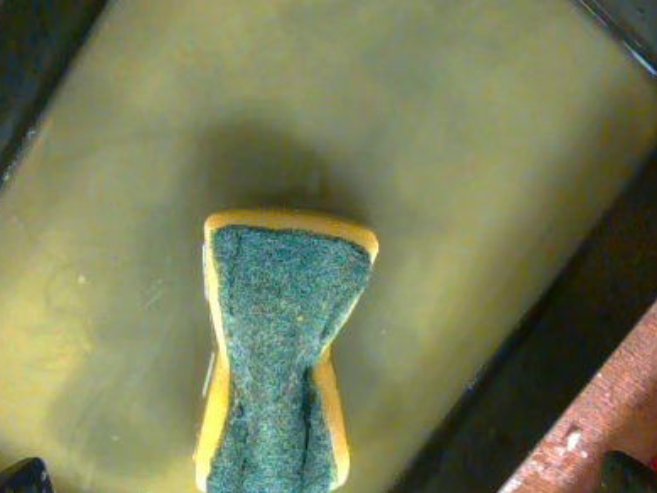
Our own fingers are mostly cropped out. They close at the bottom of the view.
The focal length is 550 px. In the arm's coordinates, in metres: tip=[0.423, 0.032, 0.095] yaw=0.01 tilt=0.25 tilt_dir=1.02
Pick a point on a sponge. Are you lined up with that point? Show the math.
Sponge: pixel (286, 257)
Where the gripper would land: (292, 341)
Error right in the image ≈ -0.002 m
Error up in the image ≈ 0.026 m
Image right, in the arm's axes = (cos(yaw), sin(yaw)) = (cos(0.01), sin(0.01)) = (1.000, 0.010)
Image up, in the arm's axes = (-sin(yaw), cos(yaw)) = (-0.010, 1.000)
Move = error right × image right + error up × image up = -0.002 × (1.000, 0.010) + 0.026 × (-0.010, 1.000) = (-0.002, 0.026) m
Target = tip + move = (0.423, 0.032) + (-0.002, 0.026) = (0.421, 0.058) m
Distance to move = √((-0.002)² + 0.026²) = 0.026 m
Lined up (within 0.02 m)? 0.026 ≥ 0.02, so no
